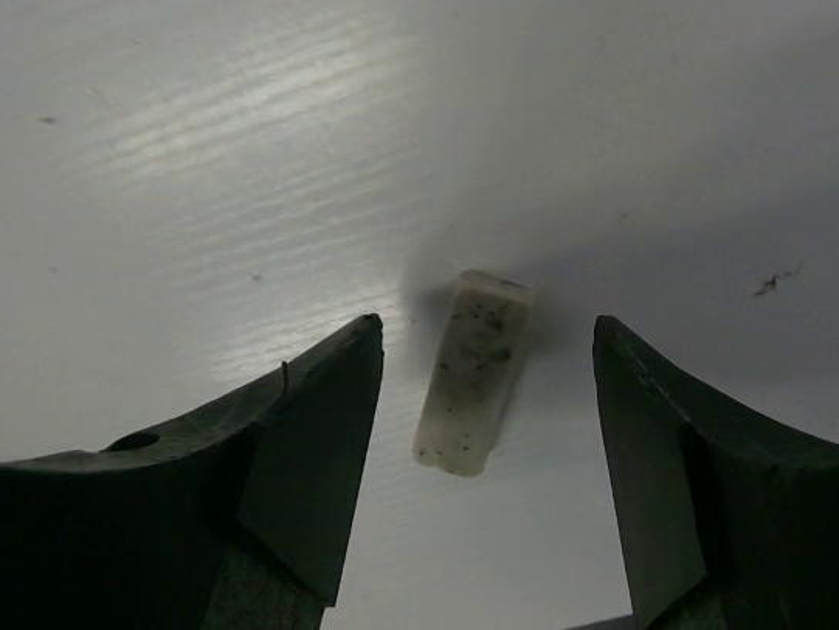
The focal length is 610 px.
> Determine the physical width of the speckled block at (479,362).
2.1 centimeters
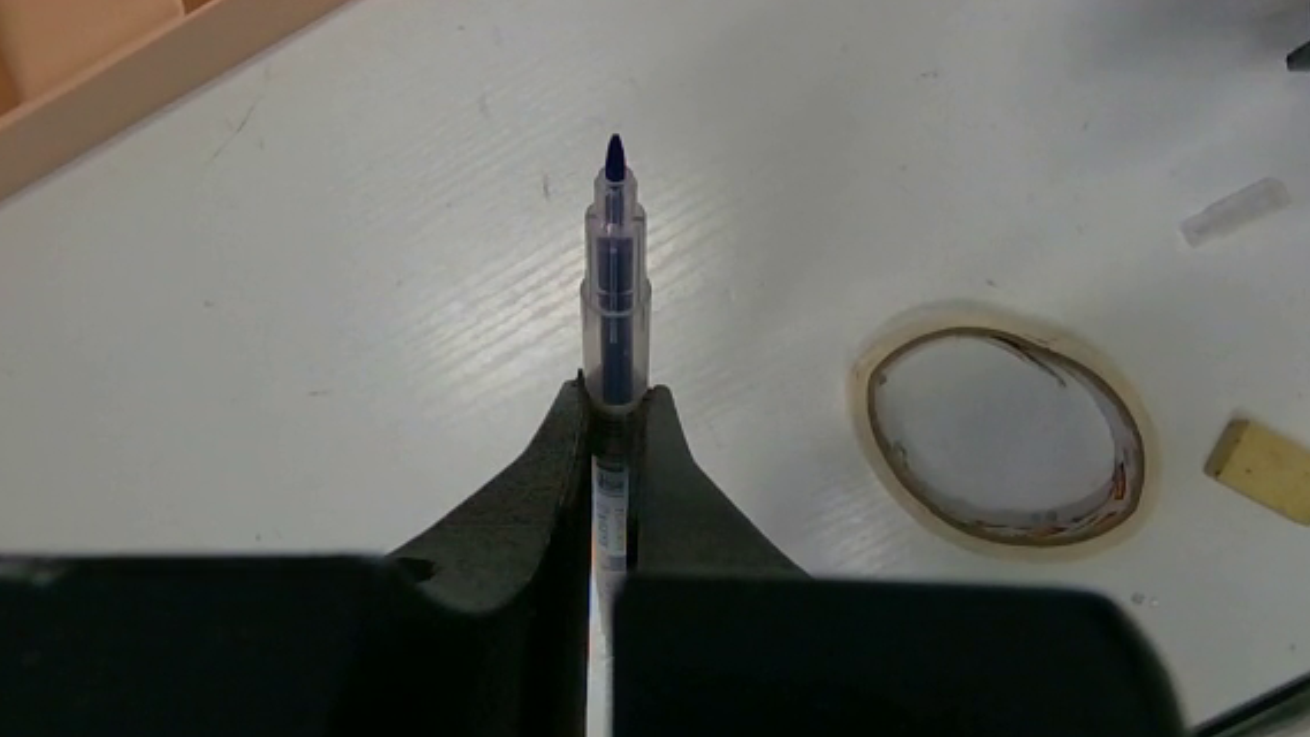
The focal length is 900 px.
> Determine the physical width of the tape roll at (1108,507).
10.0 centimeters
